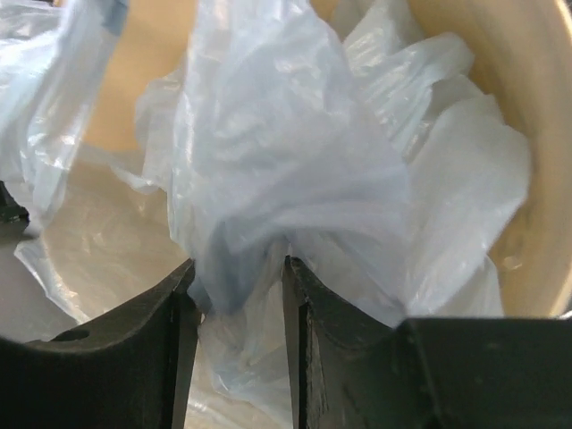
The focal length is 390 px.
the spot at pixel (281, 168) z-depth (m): 0.13
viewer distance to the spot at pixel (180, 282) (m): 0.11
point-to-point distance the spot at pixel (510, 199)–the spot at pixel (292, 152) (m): 0.09
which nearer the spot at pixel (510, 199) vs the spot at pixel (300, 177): spot at pixel (300, 177)
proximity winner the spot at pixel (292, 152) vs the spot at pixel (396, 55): spot at pixel (292, 152)
